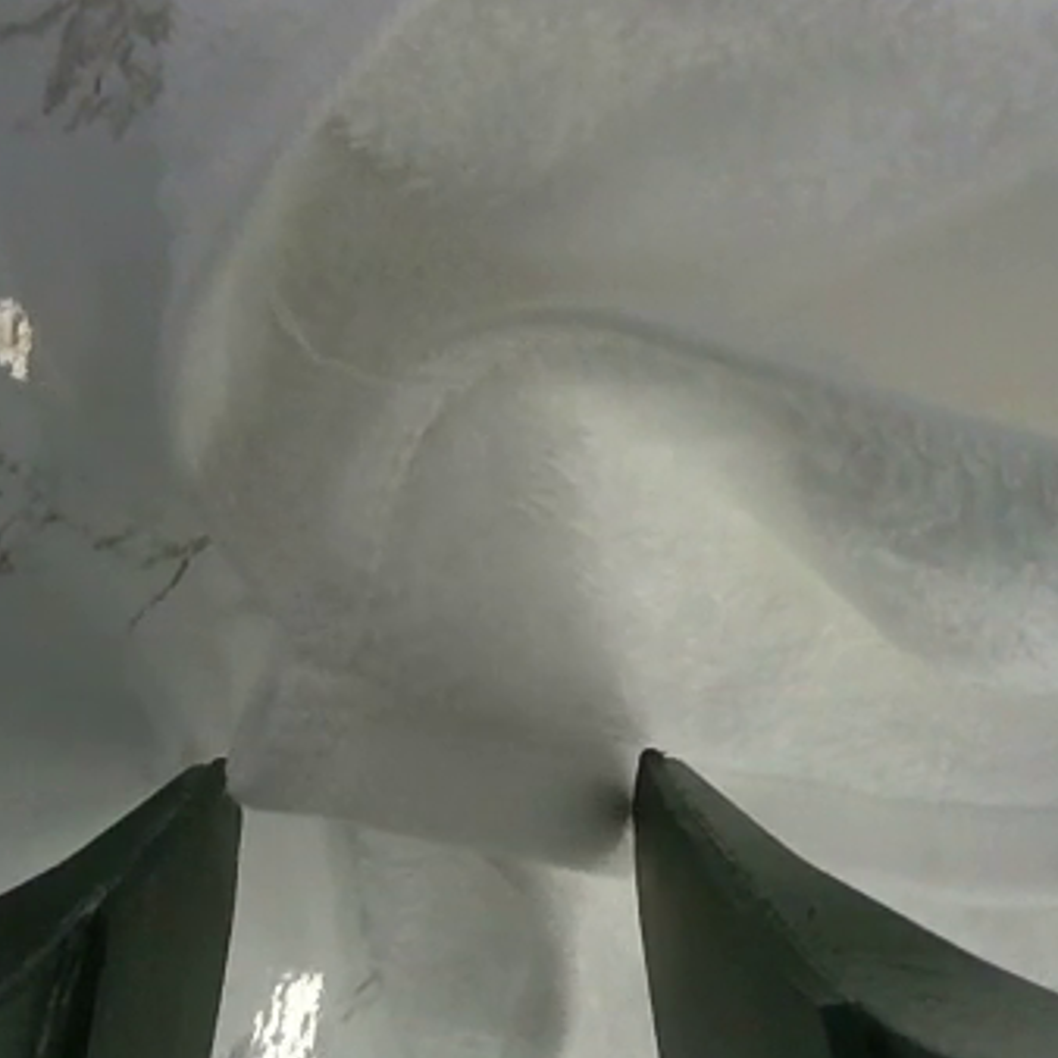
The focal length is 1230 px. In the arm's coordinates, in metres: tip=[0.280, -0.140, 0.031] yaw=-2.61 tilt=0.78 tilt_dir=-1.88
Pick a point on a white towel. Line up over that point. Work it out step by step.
White towel: at (818, 339)
Going straight down, the gripper lands at: (362, 748)
Error right in the picture ≈ 0.077 m
Error up in the picture ≈ 0.046 m
Picture right, in the arm's axes = (cos(yaw), sin(yaw)) = (cos(-2.61), sin(-2.61)) = (-0.862, -0.507)
Picture up, in the arm's axes = (-sin(yaw), cos(yaw)) = (0.507, -0.862)
Move = error right × picture right + error up × picture up = 0.077 × (-0.862, -0.507) + 0.046 × (0.507, -0.862) = (-0.043, -0.079) m
Target = tip + move = (0.280, -0.140) + (-0.043, -0.079) = (0.237, -0.219) m
Length of the move = √((-0.043)² + (-0.079)²) = 0.090 m
Lined up already (within 0.02 m)? 0.090 ≥ 0.02, so no
